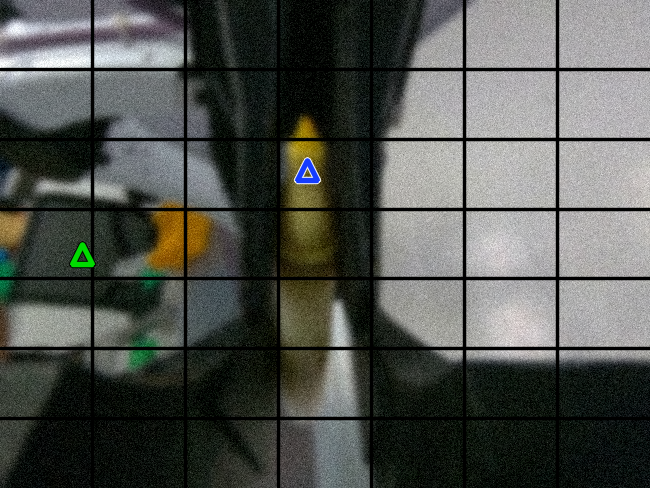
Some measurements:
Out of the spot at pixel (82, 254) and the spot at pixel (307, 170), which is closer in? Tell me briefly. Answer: That's the spot at pixel (307, 170).
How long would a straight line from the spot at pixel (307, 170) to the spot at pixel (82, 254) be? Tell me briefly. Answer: I get 157.8 cm.
